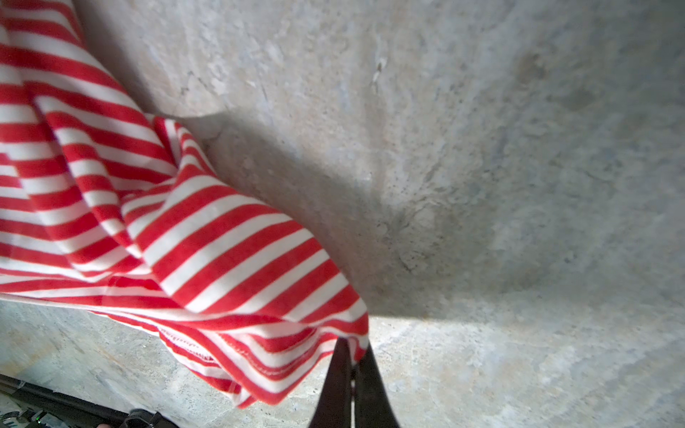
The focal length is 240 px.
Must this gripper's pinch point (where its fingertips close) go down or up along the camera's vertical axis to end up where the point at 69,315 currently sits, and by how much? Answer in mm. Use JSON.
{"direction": "down", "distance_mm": 28}

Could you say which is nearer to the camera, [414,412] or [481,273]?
[481,273]

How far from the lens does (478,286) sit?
8.6cm

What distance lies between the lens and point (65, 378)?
26.5cm

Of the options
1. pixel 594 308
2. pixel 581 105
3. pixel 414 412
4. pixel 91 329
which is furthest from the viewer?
pixel 91 329

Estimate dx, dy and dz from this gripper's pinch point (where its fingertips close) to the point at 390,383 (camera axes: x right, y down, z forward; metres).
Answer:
(0.021, 0.031, 0.027)

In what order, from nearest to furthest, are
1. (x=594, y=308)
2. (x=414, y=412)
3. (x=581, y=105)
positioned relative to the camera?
1. (x=581, y=105)
2. (x=594, y=308)
3. (x=414, y=412)

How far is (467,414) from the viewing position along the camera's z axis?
11.7 centimetres

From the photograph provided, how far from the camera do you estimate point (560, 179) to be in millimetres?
66

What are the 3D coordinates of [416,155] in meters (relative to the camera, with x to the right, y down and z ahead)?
(0.020, -0.016, 0.073)

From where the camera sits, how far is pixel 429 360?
108 millimetres

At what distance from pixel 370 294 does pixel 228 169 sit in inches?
2.89

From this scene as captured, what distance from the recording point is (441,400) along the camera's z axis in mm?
117

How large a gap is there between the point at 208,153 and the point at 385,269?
8.0 cm

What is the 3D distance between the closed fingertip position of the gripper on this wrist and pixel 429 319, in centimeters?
3.4

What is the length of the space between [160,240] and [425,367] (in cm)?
11.6

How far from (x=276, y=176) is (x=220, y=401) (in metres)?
0.19

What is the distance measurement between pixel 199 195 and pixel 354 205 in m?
0.05

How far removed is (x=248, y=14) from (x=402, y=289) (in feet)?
0.33

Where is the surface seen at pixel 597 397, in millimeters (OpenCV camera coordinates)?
(95, 68, 93)

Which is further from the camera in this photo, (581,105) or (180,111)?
(180,111)

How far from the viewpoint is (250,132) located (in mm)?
84

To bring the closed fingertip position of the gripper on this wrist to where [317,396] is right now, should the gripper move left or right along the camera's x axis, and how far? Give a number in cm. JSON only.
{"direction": "left", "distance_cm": 2.0}

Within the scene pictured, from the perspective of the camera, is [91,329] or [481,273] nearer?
[481,273]

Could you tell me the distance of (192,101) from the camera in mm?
84

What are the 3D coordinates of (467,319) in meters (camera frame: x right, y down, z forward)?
(0.045, 0.039, 0.093)

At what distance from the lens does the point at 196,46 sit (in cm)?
7.6
